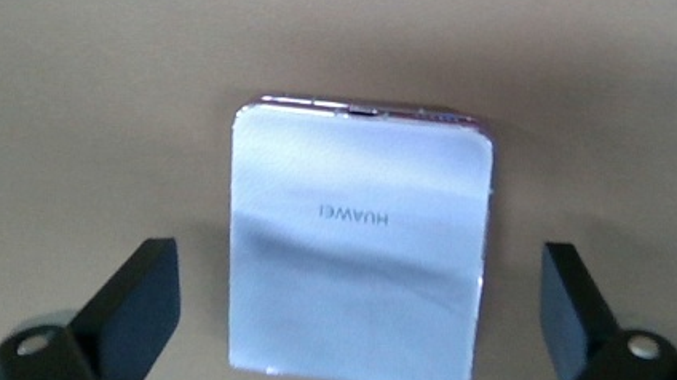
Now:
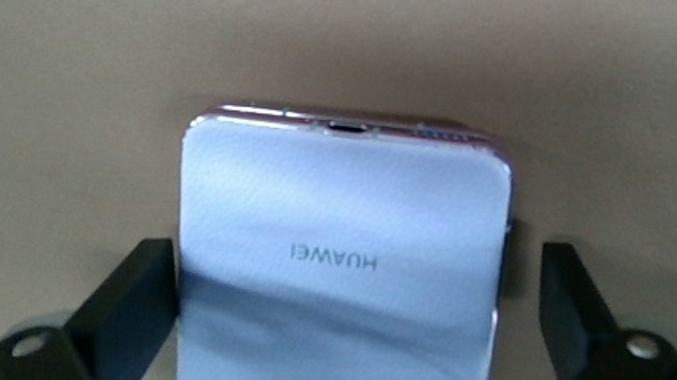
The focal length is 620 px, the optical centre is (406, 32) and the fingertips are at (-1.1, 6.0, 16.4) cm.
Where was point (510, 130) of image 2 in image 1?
[511, 118]
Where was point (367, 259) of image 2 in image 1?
[380, 216]
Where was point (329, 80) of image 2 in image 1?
[348, 76]
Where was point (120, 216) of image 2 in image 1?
[181, 193]
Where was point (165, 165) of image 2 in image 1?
[217, 147]
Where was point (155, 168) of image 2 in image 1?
[209, 150]
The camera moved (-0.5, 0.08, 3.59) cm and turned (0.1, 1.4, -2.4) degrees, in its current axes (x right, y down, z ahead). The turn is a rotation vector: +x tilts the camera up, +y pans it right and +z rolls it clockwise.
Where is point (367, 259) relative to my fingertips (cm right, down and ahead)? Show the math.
Same point in image 1: (380, 216)
Lens distortion: small
Without the rotation = (380, 216) rotated by (-0.1, -1.4, 2.4) degrees = (357, 216)
Shift in y = 216 - 259 = -43 px
Pixels from centre = 216 - 32 = 184 px
Depth = (focal length * move down - pixels from centre * move ahead) / shift = (620 * 0.08 - 184 * 3.59) / (-43) = (49.6 - 660.56) / (-43) = -610.96 / (-43) = 14.2 cm
Right of the camera = (x - centre x) * depth / focal length = (367 - 406) * 14.2 / 620 = -0.9 cm
Down from the camera = (y - centre y) * depth / focal length = (259 - 32) * 14.2 / 620 = 5.2 cm
From the fingertips = (right, down, depth) - fingertips = (-0.9, 5.2, 14.2) - (-1.1, 6.0, 16.4) = (0.2, -0.8, -2.2) cm
Between the fingers? yes
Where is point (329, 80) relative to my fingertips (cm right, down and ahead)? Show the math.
Same point in image 1: (348, 76)
Lens distortion: small
Without the rotation = (348, 76) rotated by (-0.1, -1.4, 2.4) degrees = (331, 74)
Shift in y = 74 - 80 = -6 px, too small to triangulate
Estimated depth: about 14.9 cm
Right of the camera = (x - centre x) * depth / focal length = (329 - 406) * 14.9 / 620 = -1.9 cm
Down from the camera = (y - centre y) * depth / focal length = (80 - 32) * 14.9 / 620 = 1.2 cm
From the fingertips = (right, down, depth) - fingertips = (-1.9, 1.2, 14.9) - (-1.1, 6.0, 16.4) = (-0.8, -4.8, -1.5) cm
Between the fingers? no
